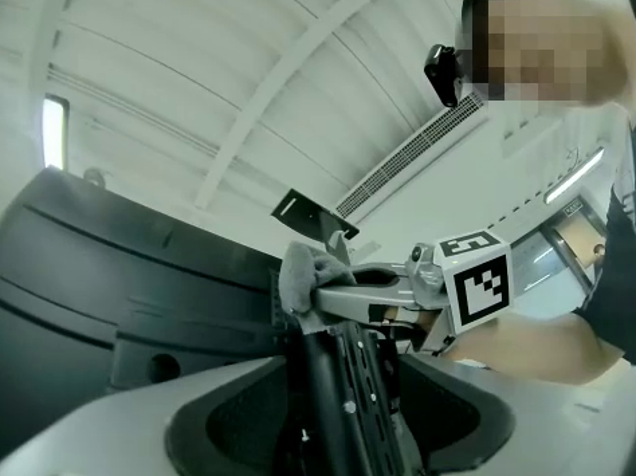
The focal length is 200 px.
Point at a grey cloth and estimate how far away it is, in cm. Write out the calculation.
Position in the image: (307, 270)
Opposite edges: (287, 312), (328, 255)
Apparent size = √((328 − 287)² + (312 − 255)²) = 70 px
True size ≈ 6.9 cm
Depth = focal length × true size ÷ apparent size = 200 × 6.9 ÷ 70 = 19.7 cm
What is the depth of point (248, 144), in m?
1.276
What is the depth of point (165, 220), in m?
0.304
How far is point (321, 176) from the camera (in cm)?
164.0
